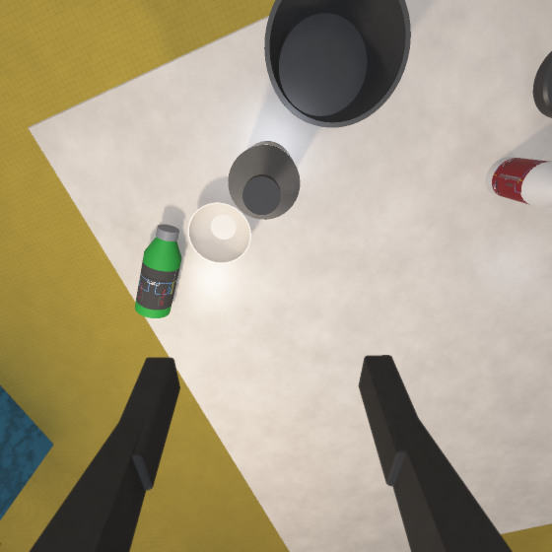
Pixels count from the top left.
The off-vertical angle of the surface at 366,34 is 9°.
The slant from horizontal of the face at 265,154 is 63°.
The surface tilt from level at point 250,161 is 63°.
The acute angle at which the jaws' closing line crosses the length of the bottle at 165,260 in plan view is 73°.
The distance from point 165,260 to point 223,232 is 9.2cm.
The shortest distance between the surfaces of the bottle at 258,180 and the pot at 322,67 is 3.4cm.
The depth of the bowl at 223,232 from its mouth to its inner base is 3.7cm.
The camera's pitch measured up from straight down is 24°.
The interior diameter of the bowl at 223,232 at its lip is 8.3cm.
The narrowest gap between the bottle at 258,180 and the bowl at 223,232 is 2.7cm.
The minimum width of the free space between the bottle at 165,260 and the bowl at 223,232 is 1.8cm.
